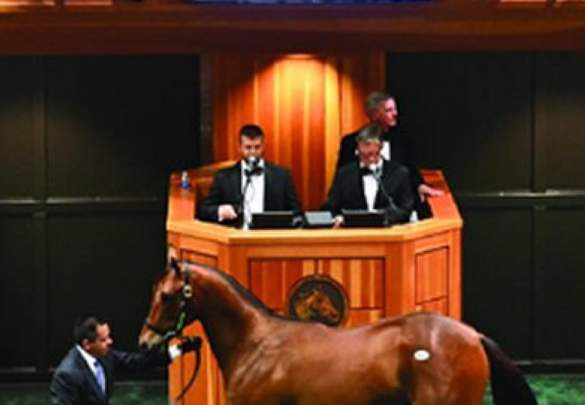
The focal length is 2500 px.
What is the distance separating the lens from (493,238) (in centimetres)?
1765

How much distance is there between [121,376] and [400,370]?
4424mm

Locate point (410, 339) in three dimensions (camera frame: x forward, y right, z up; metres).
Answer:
(13.69, 0.65, -0.75)

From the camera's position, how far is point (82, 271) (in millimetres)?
17561

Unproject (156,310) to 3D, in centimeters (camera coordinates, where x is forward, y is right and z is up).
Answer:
(1375, -74, -60)

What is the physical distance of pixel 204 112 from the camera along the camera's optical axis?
17366 mm

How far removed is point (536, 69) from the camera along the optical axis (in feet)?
57.4

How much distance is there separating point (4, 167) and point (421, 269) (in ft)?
13.2

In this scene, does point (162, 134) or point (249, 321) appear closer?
point (249, 321)

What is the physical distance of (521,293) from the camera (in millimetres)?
17731

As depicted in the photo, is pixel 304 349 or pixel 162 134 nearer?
pixel 304 349

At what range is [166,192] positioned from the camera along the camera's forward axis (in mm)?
17398

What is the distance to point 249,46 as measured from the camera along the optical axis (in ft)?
54.4

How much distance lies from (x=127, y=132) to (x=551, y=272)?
316cm

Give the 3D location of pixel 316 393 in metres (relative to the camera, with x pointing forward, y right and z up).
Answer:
(13.80, 0.13, -1.05)

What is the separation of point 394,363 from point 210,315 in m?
1.06

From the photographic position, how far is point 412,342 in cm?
1368

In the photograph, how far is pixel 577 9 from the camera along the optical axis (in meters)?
16.3

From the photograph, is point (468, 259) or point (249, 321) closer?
point (249, 321)

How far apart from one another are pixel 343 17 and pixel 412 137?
1.47m

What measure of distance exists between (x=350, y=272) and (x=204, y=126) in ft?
10.7
